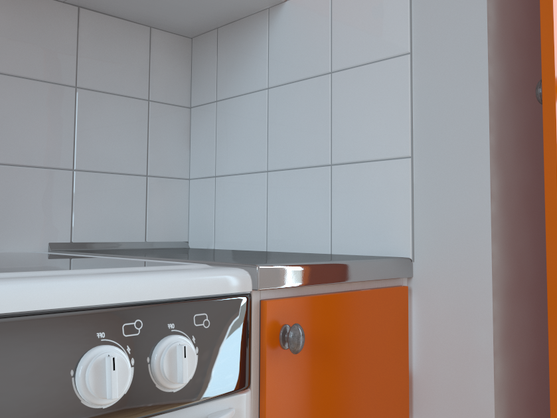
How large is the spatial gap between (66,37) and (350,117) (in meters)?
0.66

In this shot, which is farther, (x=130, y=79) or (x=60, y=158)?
(x=130, y=79)

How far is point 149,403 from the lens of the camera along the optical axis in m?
0.64

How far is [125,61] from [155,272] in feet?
2.80

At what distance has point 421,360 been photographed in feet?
3.33

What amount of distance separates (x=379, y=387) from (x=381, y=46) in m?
0.60

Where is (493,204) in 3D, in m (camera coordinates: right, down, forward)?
(0.34, -0.01, 0.94)

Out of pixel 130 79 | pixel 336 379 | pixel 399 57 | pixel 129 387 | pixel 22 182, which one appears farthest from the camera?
pixel 130 79

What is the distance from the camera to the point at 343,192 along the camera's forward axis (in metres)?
1.14

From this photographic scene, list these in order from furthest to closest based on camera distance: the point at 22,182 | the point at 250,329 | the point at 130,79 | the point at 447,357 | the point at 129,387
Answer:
the point at 130,79 > the point at 22,182 > the point at 447,357 > the point at 250,329 > the point at 129,387

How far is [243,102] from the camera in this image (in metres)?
1.37

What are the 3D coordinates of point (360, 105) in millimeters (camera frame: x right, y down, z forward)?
(157, -197, 1118)

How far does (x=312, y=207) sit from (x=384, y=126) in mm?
230

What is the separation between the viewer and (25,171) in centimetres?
123

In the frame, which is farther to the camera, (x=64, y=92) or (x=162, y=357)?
(x=64, y=92)

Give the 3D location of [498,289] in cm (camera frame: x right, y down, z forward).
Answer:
(35, 13, 94)

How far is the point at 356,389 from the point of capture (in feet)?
3.00

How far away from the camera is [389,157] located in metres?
1.07

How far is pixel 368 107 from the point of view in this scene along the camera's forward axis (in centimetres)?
110

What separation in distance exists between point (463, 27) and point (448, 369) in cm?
57

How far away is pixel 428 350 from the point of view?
1004 mm

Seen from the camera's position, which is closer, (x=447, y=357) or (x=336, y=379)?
(x=336, y=379)

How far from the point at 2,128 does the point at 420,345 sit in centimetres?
92
